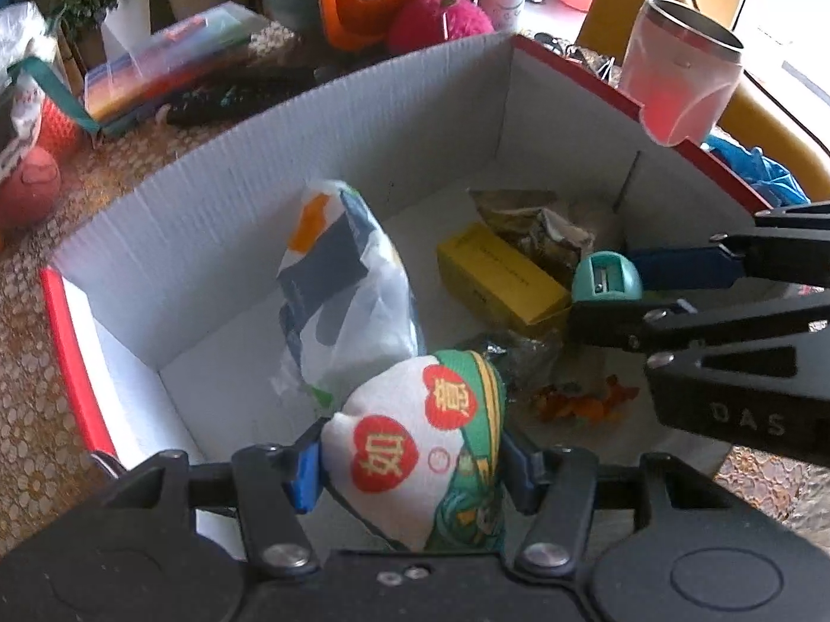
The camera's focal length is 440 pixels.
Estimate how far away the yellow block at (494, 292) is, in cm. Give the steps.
Real span ≈ 4.0 cm
Opposite edges: (477, 315), (523, 256)
Apparent span = √((523 − 477)² + (315 − 256)²) = 75 px
Depth = focal length × real span ÷ apparent span = 440 × 4.0 ÷ 75 = 23.5 cm
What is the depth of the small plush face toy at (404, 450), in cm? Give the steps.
Real span ≈ 5.0 cm
Opposite edges: (321, 450), (497, 450)
Apparent span = 497 − 321 = 176 px
Depth = focal length × real span ÷ apparent span = 440 × 5.0 ÷ 176 = 12.5 cm
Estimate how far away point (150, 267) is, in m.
0.18
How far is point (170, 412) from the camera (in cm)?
20.1
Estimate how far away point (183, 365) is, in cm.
22.8
